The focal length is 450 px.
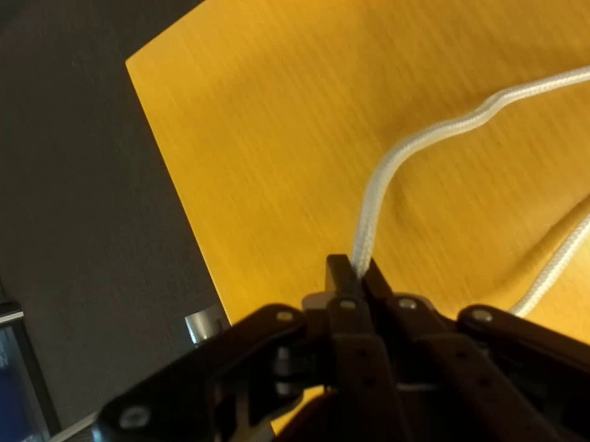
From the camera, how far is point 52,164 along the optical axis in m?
1.582

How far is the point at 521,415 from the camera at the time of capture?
79 mm

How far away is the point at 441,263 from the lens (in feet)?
0.737

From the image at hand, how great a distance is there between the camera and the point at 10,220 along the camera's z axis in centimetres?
168.9

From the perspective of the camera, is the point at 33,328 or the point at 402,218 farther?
the point at 33,328

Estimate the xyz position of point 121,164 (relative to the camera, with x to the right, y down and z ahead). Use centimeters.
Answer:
(-57.4, -18.9, 146.5)

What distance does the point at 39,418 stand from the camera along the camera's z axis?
1.716m

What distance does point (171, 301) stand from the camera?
4.729 ft

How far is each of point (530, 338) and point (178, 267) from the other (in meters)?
1.381

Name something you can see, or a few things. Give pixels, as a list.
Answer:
- white rope (440, 131)

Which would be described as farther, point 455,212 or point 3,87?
point 3,87

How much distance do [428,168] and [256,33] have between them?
0.120 meters

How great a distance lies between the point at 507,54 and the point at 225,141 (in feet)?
0.484

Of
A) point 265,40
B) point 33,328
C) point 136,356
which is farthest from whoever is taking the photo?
point 33,328

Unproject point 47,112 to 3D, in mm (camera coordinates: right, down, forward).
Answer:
(-885, -390, 1565)

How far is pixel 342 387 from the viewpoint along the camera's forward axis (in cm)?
8.7

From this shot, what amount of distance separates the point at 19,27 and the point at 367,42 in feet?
5.896

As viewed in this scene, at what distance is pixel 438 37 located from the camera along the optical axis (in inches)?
8.64
